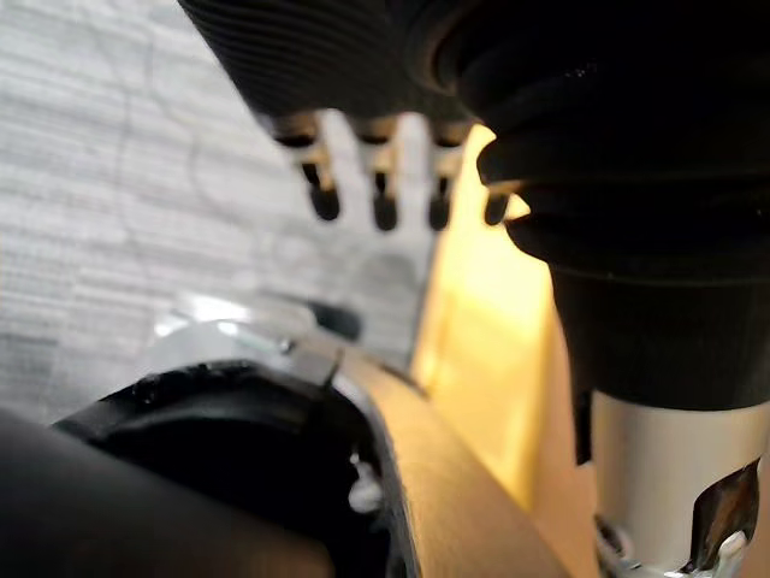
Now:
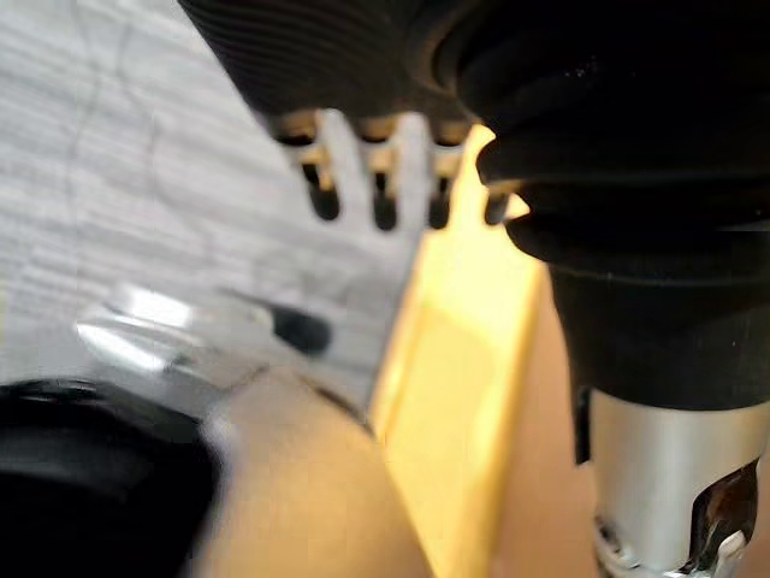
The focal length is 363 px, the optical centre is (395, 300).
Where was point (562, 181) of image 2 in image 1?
on the gripper
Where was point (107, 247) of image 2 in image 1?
[147, 261]
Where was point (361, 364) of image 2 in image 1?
[394, 353]
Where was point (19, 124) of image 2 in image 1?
[51, 151]
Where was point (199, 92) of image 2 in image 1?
[214, 101]
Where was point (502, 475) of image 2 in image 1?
[535, 449]
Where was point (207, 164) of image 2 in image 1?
[230, 172]
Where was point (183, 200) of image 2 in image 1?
[211, 210]
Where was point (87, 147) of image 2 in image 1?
[117, 167]
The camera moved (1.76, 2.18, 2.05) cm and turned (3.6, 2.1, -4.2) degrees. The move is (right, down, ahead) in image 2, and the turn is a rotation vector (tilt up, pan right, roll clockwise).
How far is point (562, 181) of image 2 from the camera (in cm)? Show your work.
Same point in image 1: it moves with the camera, so can't triangulate
Depth ≈ 5.8 cm
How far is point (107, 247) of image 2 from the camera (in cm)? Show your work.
Same point in image 1: (147, 261)
Lens distortion: small
Without the rotation = (147, 261) rotated by (-3.6, -2.1, 4.2) degrees = (131, 264)
Shift in x = 131 - 107 = 24 px
Pixels from centre = 131 - 395 = -264 px
Depth = (focal length × move right - pixels from centre × move ahead) / shift = (363 × 1.76 - (-264) × 2.05) / 24 = (638.88 - (-541.2)) / 24 = 1180.08 / 24 = 49.2 cm
